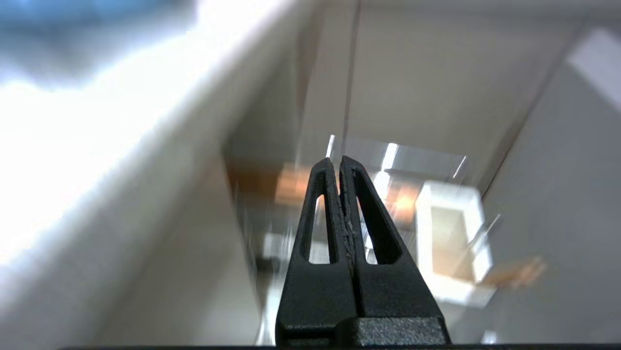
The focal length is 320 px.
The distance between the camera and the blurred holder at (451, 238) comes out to 44.1 cm.
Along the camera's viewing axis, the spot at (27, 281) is 10.7 cm out.
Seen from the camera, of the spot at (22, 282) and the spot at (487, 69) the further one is the spot at (487, 69).
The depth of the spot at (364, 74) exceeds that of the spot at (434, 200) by 8.3 cm.
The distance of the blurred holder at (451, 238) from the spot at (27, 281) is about 44.8 cm.
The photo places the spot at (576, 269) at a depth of 36.3 cm.
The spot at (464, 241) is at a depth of 43.2 cm.
